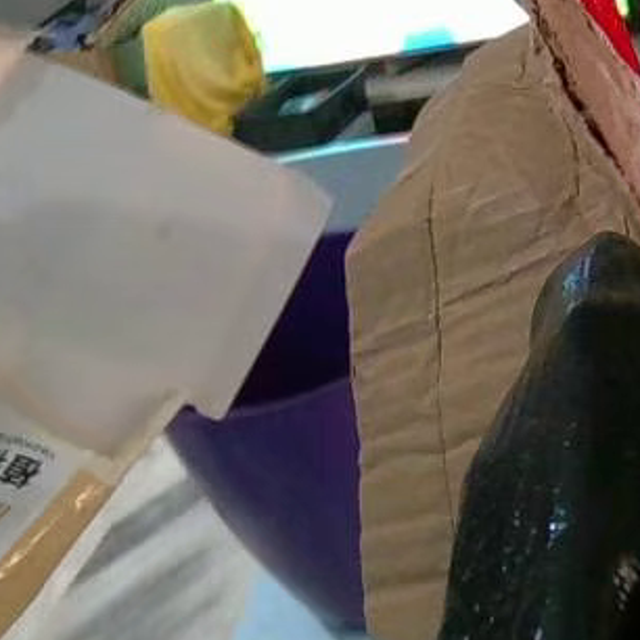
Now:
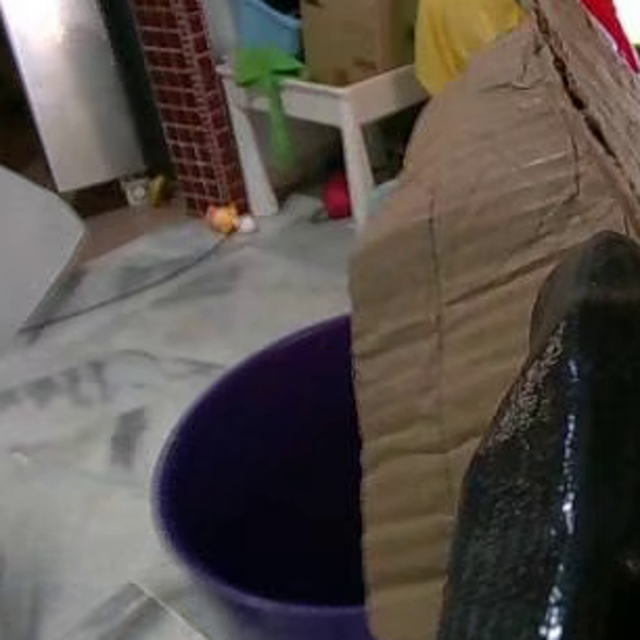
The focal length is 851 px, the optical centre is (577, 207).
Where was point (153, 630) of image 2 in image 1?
out of view
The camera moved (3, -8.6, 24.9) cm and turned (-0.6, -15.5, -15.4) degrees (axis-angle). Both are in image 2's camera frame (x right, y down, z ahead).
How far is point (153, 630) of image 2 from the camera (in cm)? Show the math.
Same point in image 1: out of view, so can't triangulate
Depth ≈ 105.7 cm
